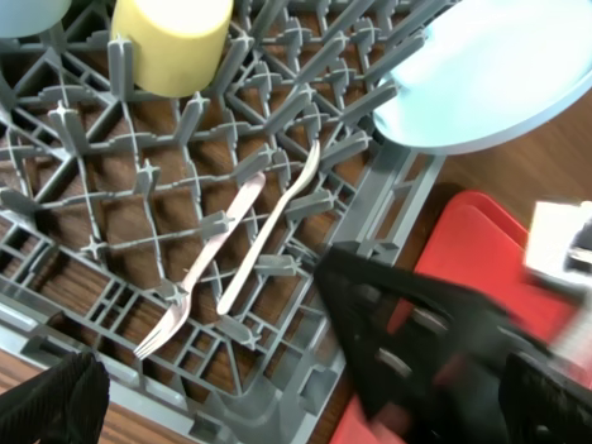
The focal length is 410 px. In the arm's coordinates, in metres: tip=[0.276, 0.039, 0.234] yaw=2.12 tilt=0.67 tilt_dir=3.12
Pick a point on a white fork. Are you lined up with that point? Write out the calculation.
White fork: pixel (180, 308)
Going straight down, the gripper lands at: (184, 300)
Gap right in the image ≈ -0.002 m
Gap up in the image ≈ -0.006 m
Image right, in the arm's axes = (cos(yaw), sin(yaw)) = (cos(2.12), sin(2.12)) = (-0.522, 0.853)
Image up, in the arm's axes = (-sin(yaw), cos(yaw)) = (-0.853, -0.522)
Move = gap right · image right + gap up · image up = -0.002 · (-0.522, 0.853) + (-0.006) · (-0.853, -0.522) = (0.006, 0.001) m
Target = tip + move = (0.276, 0.039) + (0.006, 0.001) = (0.282, 0.040) m
Length of the move = √(0.006² + 0.001²) = 0.006 m
Lined up (within 0.02 m)? 0.006 < 0.02, so yes
